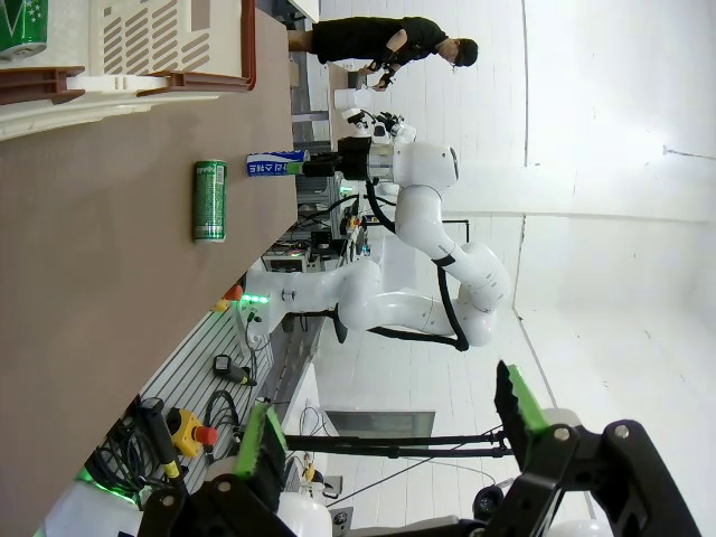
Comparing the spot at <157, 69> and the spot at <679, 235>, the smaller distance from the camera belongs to the spot at <157, 69>.
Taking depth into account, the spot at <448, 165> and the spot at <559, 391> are 318 cm apart.
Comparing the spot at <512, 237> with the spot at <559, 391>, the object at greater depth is the spot at <512, 237>.
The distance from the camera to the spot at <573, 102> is 340 cm.
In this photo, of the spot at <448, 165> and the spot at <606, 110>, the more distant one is the spot at <606, 110>.
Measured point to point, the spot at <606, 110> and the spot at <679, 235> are 173 cm apart.
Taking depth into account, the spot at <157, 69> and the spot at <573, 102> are 415 cm apart.
